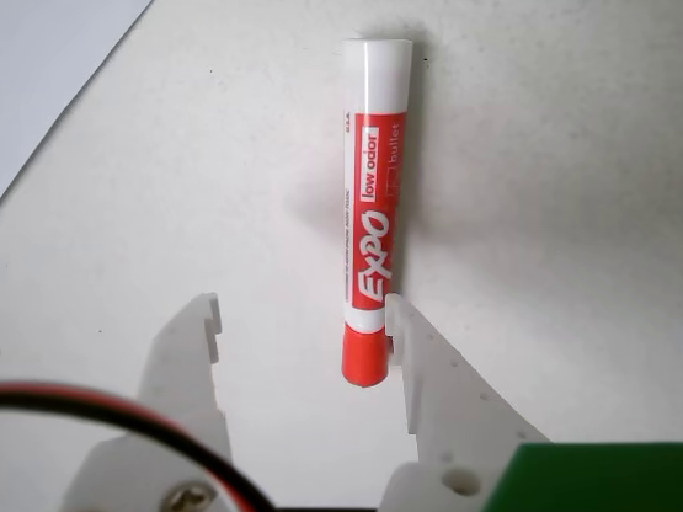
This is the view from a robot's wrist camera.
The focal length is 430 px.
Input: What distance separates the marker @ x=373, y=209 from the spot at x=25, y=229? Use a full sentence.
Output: Measured in 3D, the distance from the marker @ x=373, y=209 to the spot at x=25, y=229 is 0.137 meters.
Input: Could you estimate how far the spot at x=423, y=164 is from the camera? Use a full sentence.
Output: Relative to the camera, the spot at x=423, y=164 sits at a depth of 0.126 meters.
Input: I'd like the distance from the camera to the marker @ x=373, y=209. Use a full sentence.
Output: The picture puts the marker @ x=373, y=209 at a depth of 0.118 meters.
